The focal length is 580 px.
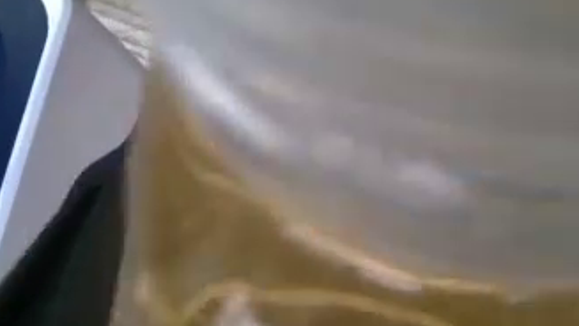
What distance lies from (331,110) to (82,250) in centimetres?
11.4

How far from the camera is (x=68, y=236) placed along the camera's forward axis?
0.09 m

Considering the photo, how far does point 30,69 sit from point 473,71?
138 mm

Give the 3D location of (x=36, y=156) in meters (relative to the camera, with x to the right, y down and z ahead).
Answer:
(-0.060, -0.001, 0.136)

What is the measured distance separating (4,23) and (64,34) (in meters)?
0.02

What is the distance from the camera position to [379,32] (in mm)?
201

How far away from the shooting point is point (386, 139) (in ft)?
0.61

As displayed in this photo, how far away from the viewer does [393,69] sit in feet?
0.65

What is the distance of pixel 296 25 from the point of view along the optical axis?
0.20 meters

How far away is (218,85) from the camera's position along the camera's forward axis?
18.4cm

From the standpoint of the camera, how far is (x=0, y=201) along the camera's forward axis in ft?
0.43

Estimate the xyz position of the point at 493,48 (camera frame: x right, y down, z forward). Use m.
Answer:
(0.069, -0.039, 0.201)

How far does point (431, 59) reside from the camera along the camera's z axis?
199 millimetres

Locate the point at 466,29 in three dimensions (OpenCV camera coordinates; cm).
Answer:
(6.1, -4.6, 20.3)

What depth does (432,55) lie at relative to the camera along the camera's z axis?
20.0 centimetres
